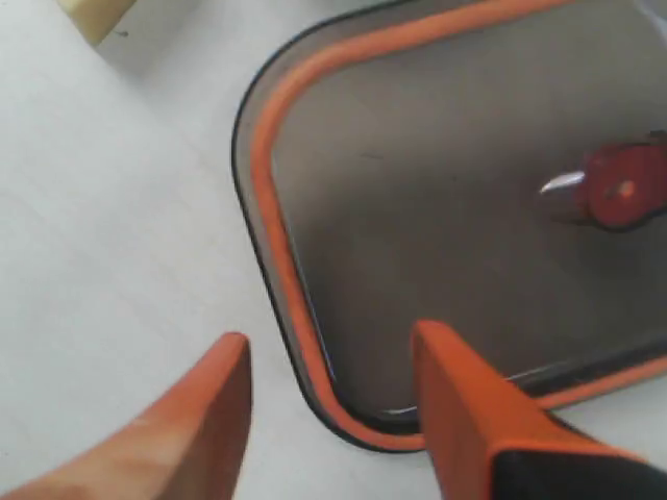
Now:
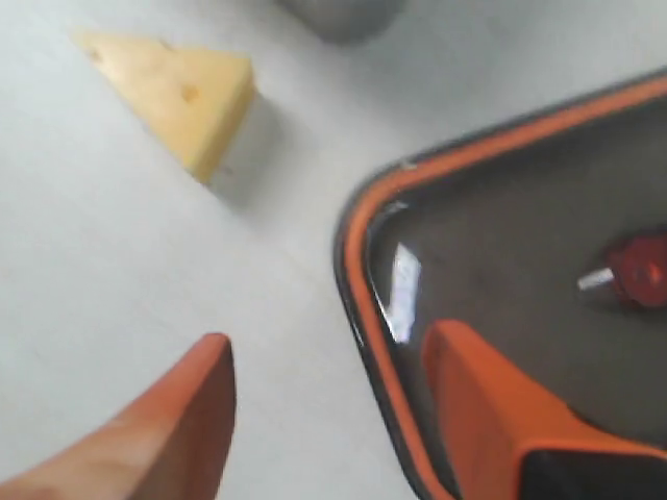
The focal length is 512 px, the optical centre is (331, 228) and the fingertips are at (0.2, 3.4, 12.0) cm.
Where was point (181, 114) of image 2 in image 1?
out of view
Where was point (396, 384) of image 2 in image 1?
[301, 309]
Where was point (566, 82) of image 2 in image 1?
out of view
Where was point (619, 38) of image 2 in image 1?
out of view
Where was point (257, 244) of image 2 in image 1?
[151, 122]
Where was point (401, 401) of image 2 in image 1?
[305, 324]
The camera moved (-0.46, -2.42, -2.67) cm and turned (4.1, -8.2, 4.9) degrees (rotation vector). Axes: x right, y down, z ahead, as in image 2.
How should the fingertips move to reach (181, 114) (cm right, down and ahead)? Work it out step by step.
Same point in image 1: out of view, so can't triangulate
Estimated depth ≈ 19.4 cm
Right of the camera = (x − centre x) × depth ÷ focal length = (181 − 331) × 19.4 ÷ 512 = -5.7 cm
Down from the camera = (y − centre y) × depth ÷ focal length = (114 − 228) × 19.4 ÷ 512 = -4.3 cm
Offset = (right, down, depth) − fingertips = (-5.7, -4.3, 19.4) − (0.2, 3.4, 12.0) = (-5.9, -7.7, 7.4) cm
If I closed now, would that point be between the fingertips? no
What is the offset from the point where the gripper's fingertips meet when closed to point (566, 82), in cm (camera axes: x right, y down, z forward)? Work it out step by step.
Same point in image 1: out of view, so can't triangulate
Estimated depth ≈ 24.0 cm
Right of the camera ≈ 10.9 cm
Down from the camera ≈ -6.7 cm
Offset = (right, down, depth) − fingertips = (10.9, -6.7, 24.0) − (0.2, 3.4, 12.0) = (10.7, -10.1, 12.0) cm
If I closed now, would that point be between the fingertips? no
